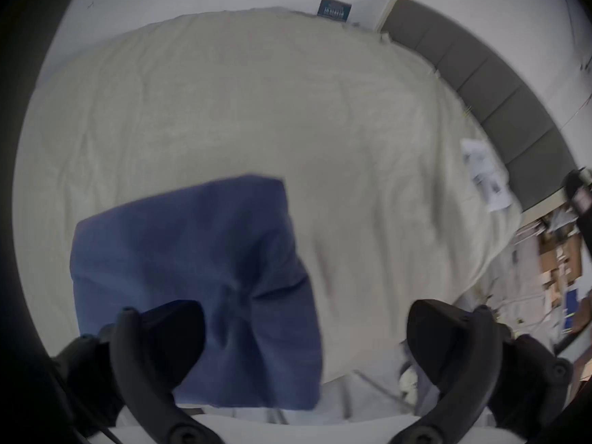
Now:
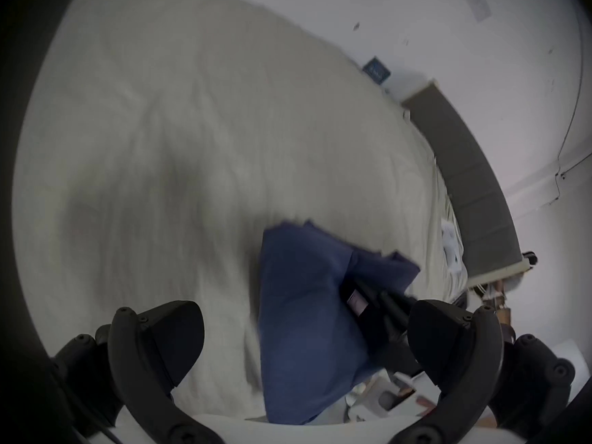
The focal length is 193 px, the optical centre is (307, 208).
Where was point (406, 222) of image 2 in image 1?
[374, 156]
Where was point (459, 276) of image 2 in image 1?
[509, 214]
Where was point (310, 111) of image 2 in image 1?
[183, 87]
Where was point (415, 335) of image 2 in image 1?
on the gripper
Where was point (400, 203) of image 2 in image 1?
[356, 133]
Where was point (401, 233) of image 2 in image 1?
[359, 175]
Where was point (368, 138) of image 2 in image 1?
[287, 72]
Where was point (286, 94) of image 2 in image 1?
[155, 90]
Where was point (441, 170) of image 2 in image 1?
[448, 83]
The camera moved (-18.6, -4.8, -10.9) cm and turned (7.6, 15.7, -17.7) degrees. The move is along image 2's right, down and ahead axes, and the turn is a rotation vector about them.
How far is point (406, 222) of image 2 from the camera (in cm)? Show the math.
In image 1: (374, 156)
Lens distortion: too large to triangulate
Depth ≈ 39.4 cm
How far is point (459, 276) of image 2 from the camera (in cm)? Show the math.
In image 1: (509, 214)
Lens distortion: too large to triangulate
Depth ≈ 58.3 cm
